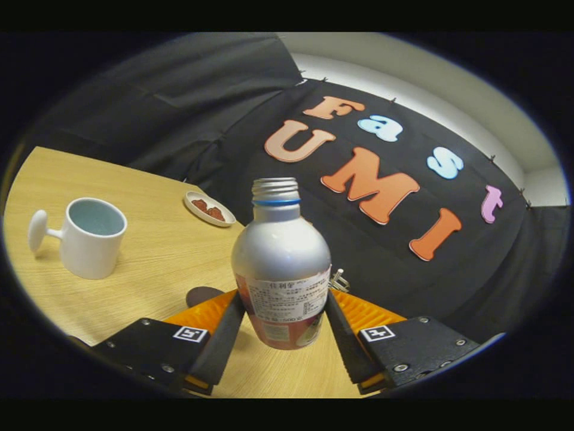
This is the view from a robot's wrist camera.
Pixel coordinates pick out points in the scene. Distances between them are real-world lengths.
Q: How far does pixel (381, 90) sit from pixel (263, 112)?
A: The distance is about 69.9 centimetres.
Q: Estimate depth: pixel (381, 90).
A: The depth is 78.6 centimetres.
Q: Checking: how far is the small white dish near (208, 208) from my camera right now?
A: 70.3 centimetres.
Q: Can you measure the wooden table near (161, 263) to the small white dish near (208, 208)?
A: I'd say 45.5 centimetres.
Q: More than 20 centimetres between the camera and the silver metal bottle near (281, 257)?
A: nope
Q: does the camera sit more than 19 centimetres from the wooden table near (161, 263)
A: yep
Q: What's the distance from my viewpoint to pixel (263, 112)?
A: Roughly 93.5 centimetres.
